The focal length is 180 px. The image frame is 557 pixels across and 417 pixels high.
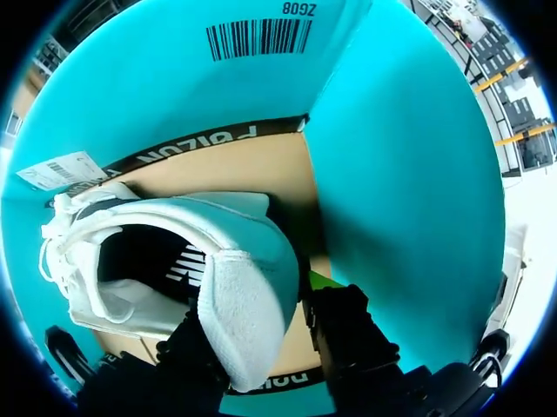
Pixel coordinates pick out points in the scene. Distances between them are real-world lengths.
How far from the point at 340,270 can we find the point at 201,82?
164 millimetres

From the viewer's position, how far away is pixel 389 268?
76mm

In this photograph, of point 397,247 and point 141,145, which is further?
point 141,145

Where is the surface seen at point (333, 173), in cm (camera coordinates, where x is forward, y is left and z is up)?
(12.4, -3.8, 2.2)

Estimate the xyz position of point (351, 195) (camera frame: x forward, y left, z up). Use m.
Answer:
(0.106, -0.043, 0.006)

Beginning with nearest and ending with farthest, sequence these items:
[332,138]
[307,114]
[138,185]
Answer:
1. [332,138]
2. [307,114]
3. [138,185]

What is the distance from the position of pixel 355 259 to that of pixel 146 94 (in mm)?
161

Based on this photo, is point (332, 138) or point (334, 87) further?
point (332, 138)

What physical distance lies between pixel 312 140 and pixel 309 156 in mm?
22

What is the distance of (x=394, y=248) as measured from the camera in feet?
0.23

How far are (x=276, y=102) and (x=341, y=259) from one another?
127 millimetres

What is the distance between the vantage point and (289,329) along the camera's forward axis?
0.16 m

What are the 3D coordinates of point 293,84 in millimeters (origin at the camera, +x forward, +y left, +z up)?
(92, -8, 71)

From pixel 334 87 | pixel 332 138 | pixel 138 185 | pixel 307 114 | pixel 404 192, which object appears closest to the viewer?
pixel 404 192

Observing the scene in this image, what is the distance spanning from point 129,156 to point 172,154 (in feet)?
0.15

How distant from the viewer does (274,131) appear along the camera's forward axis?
159 mm

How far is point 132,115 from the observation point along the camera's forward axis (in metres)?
0.07

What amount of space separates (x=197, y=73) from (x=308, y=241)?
154 mm

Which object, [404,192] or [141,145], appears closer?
[404,192]

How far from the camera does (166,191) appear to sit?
15.6 cm

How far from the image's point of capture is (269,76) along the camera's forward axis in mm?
81

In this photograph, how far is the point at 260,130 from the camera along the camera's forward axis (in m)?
0.15

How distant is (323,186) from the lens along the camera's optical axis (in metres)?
0.15
